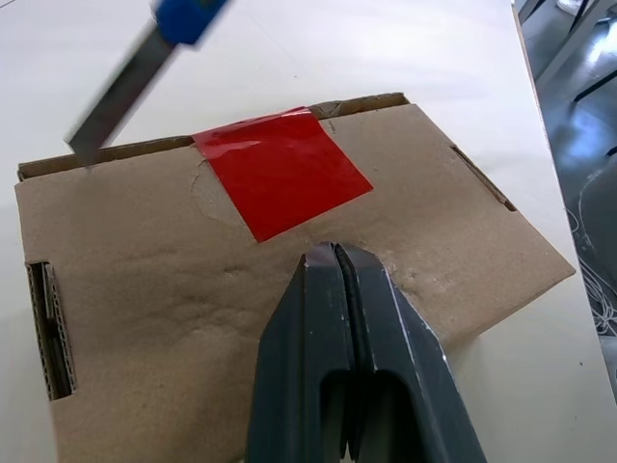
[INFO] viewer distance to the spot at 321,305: 7.1 cm.
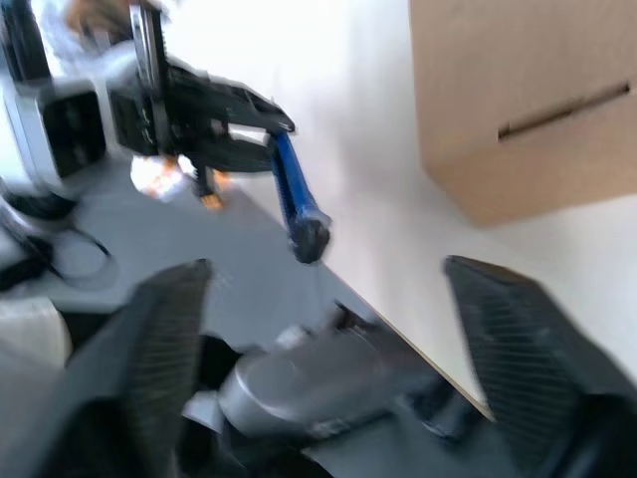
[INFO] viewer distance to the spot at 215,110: 19.9 cm.
